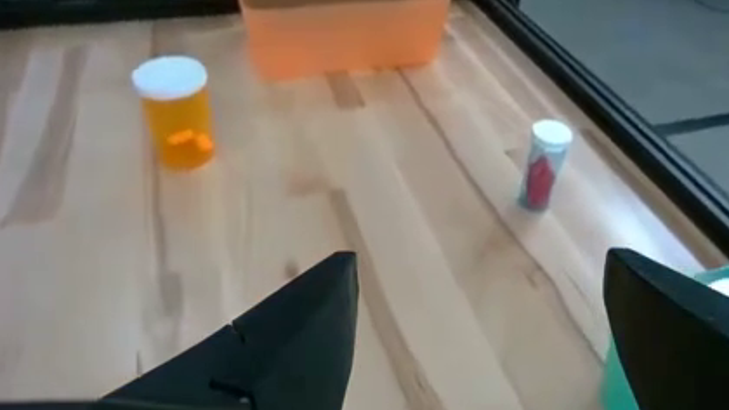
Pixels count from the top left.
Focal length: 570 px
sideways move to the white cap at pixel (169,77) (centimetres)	18.7 to the left
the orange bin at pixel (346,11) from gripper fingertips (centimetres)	41.6
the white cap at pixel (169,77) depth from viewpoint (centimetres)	36.4
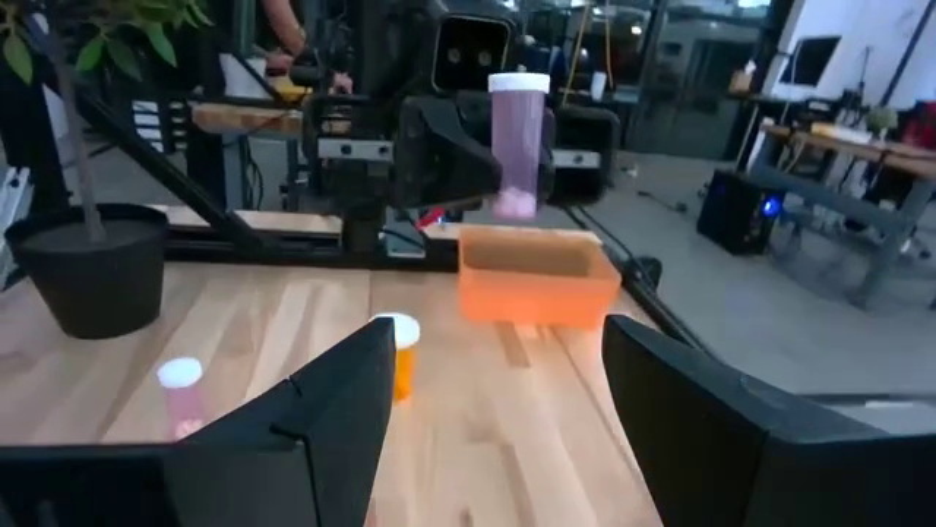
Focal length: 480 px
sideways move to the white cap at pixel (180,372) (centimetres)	21.0 to the left
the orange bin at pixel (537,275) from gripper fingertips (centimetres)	41.2
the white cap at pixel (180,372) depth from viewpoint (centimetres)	33.1
